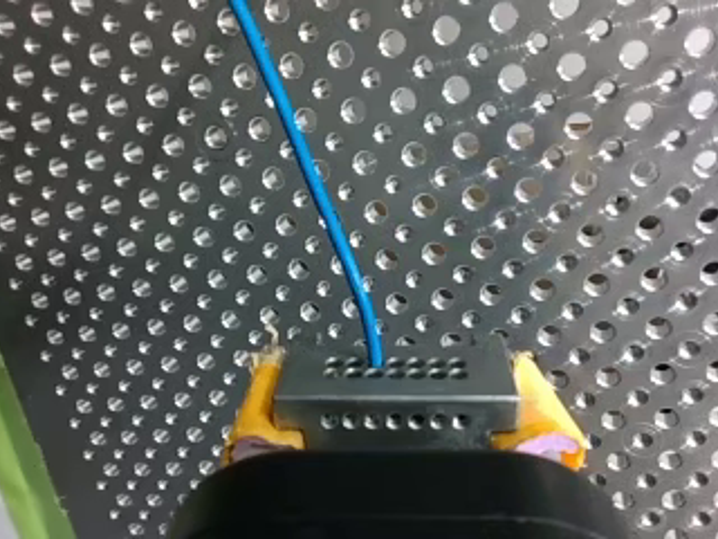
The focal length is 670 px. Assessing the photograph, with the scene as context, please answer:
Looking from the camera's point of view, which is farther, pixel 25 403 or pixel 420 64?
pixel 25 403

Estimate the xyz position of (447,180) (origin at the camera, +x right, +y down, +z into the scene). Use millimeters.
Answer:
(34, -34, 258)

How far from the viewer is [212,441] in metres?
0.341

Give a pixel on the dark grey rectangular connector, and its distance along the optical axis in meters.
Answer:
(400, 389), 0.111 meters

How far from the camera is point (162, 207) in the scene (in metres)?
0.298

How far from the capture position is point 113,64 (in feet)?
0.917

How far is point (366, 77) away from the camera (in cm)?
25.2

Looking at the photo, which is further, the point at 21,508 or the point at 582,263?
the point at 21,508

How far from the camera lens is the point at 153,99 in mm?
282

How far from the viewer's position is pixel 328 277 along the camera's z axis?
28.6 centimetres

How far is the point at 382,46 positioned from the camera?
24.6 centimetres

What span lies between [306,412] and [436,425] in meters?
0.022

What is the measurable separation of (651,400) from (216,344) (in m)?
0.192

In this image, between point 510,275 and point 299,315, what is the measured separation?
0.094 meters

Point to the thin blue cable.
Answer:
(315, 192)

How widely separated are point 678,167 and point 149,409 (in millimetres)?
267

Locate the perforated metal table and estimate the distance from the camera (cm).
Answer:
(633, 169), 23.6 cm

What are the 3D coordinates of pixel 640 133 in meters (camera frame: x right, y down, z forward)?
(0.097, -0.047, 0.231)

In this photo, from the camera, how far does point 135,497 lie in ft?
1.222
